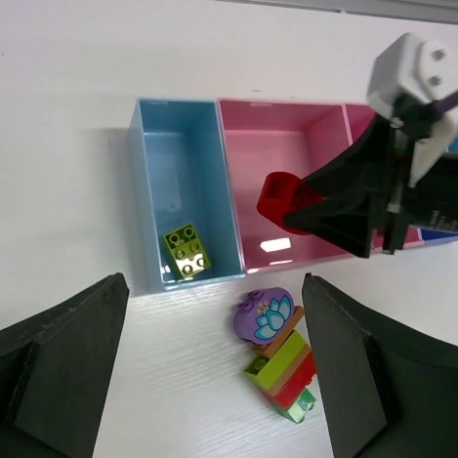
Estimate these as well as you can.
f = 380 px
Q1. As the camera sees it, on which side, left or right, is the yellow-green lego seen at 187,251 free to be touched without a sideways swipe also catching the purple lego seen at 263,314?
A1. Left.

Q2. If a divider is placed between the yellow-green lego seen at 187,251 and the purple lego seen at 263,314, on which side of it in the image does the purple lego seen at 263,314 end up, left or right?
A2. Right.

